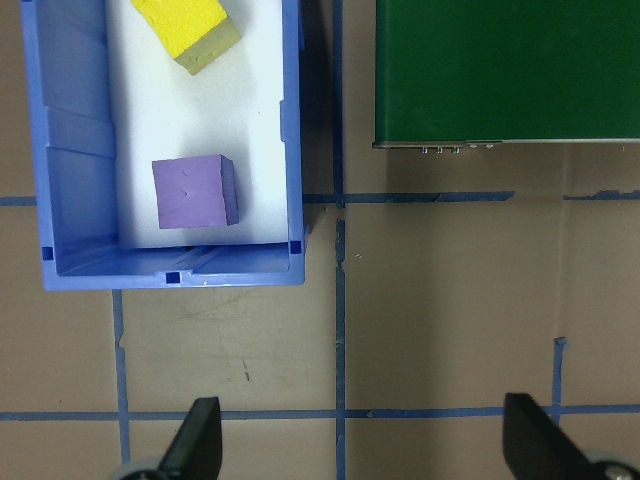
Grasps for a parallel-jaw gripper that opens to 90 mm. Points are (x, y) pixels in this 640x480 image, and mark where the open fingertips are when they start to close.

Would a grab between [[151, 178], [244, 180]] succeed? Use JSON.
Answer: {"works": true}

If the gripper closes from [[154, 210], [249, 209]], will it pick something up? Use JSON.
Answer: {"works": true}

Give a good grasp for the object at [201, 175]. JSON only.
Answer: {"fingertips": [[194, 147], [205, 235]]}

